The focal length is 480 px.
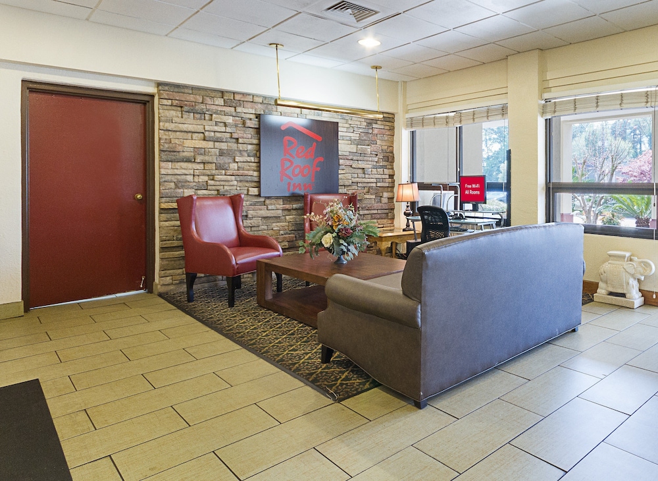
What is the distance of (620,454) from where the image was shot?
2.04 metres

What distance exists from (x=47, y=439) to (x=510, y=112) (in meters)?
5.26

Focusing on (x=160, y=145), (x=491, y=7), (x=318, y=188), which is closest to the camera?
(x=491, y=7)

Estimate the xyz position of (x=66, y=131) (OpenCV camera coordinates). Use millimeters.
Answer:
(-2464, -1021, 4473)

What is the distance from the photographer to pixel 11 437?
2189 millimetres

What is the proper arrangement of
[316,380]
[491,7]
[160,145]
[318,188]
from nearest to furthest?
[316,380], [491,7], [160,145], [318,188]

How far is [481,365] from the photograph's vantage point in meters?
2.71

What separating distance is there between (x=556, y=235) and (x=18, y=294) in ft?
14.4

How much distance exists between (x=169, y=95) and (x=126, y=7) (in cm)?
105

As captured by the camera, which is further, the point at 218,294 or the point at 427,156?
the point at 427,156

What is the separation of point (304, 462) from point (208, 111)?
4124 millimetres

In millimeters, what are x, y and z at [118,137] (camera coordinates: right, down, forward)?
(-2113, -1032, 4781)

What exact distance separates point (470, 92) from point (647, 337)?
3568mm

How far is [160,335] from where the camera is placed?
368 centimetres

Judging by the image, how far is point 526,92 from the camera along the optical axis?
5.29 meters

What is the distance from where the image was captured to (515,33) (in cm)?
460

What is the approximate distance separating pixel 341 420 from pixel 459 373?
702mm

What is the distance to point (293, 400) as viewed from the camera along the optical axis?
2572 millimetres

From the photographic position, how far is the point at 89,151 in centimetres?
462

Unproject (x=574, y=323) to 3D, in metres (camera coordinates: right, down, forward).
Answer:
(1.85, 0.63, 3.59)

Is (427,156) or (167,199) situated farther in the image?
(427,156)

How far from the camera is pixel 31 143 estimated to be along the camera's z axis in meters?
4.30

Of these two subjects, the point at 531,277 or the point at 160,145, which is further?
the point at 160,145
